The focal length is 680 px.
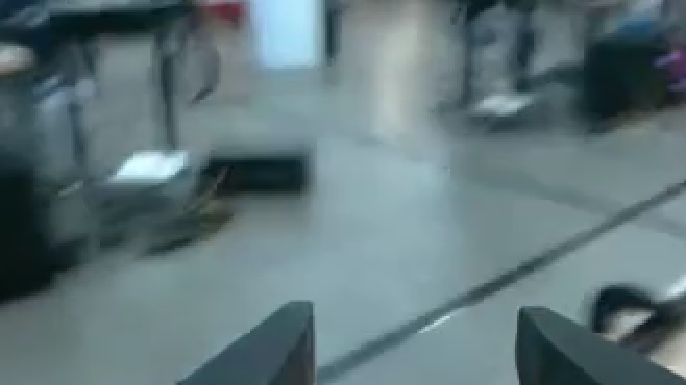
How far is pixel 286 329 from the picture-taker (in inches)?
3.69

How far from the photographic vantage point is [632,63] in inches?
148.89

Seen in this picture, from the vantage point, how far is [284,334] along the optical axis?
0.302 ft

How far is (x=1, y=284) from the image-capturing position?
2313 mm

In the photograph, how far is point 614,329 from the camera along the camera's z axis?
645 millimetres

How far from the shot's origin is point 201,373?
0.258 ft

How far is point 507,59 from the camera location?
12.300 ft
